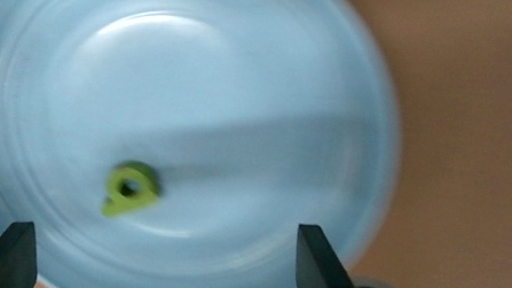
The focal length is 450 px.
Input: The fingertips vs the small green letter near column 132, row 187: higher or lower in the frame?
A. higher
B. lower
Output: B
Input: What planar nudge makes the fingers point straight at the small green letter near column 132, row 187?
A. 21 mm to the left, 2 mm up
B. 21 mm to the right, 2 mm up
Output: A
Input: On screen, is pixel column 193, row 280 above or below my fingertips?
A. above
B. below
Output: B
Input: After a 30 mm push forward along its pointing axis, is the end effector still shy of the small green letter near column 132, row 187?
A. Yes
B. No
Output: A
